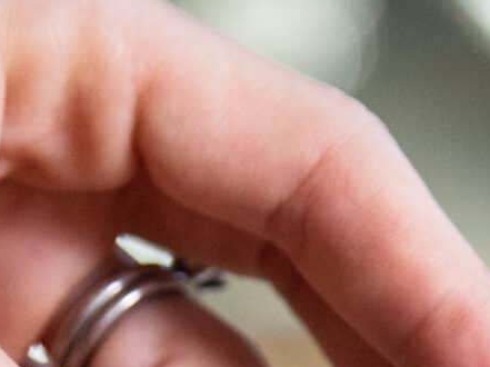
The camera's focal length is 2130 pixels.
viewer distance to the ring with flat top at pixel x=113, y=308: 0.249 meters
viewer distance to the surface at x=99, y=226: 0.249 meters
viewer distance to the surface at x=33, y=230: 0.246 meters
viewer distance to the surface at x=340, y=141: 0.228 meters
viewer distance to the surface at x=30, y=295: 0.247 meters
